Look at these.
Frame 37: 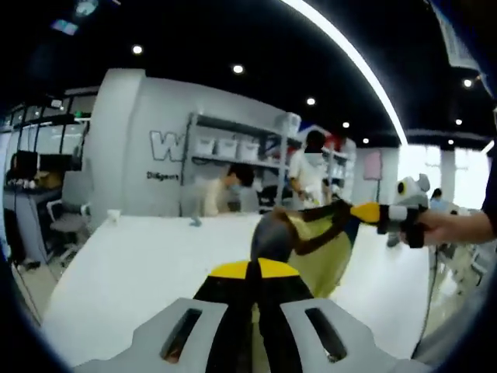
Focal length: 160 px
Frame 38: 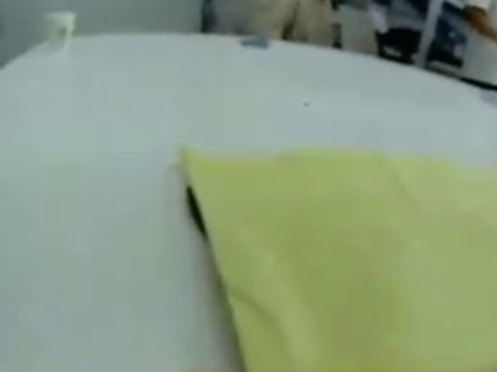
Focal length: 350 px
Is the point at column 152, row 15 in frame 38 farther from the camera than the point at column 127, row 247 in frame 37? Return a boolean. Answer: True
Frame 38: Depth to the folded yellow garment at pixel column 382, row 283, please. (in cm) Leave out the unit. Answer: 17.1
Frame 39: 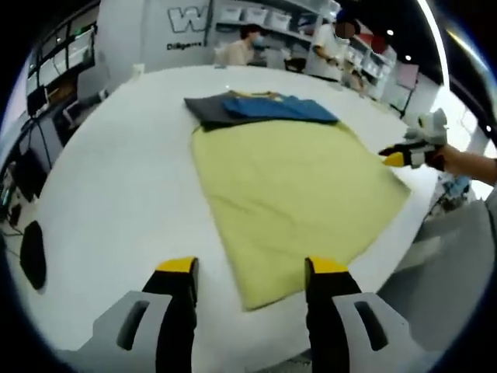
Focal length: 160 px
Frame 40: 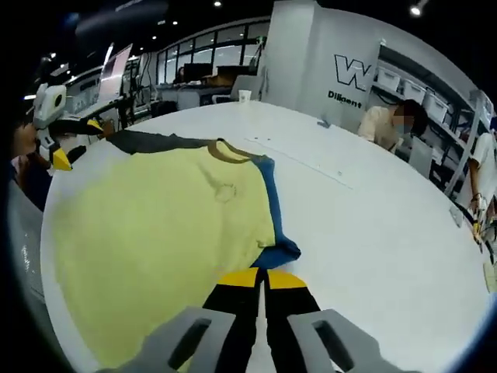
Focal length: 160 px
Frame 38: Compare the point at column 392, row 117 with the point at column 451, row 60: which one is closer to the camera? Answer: point at column 392, row 117
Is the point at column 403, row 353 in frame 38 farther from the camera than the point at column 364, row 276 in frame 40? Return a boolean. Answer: False
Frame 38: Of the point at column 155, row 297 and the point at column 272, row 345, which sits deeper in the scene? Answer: point at column 155, row 297
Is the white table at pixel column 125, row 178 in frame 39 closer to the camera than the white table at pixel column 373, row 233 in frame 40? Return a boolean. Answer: True
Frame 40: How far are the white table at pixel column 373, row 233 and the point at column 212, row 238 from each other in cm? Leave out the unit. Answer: 24.2
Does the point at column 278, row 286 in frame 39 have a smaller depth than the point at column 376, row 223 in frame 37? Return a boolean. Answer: True
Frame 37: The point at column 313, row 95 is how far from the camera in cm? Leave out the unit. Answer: 304.0
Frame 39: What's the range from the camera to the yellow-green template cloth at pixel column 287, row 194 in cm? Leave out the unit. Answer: 18.7
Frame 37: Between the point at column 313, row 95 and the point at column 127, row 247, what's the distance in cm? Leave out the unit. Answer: 384.6
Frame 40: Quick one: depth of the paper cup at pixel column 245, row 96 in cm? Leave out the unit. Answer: 78.7
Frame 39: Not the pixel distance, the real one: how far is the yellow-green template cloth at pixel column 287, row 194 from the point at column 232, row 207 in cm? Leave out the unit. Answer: 6.6
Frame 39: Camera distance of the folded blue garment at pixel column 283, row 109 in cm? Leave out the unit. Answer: 34.3
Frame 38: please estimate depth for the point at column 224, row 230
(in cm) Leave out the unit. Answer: 18.7
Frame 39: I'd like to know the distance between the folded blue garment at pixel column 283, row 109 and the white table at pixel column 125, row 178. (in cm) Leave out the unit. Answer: 33.9
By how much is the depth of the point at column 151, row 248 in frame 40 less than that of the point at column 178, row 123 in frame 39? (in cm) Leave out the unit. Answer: 11.2
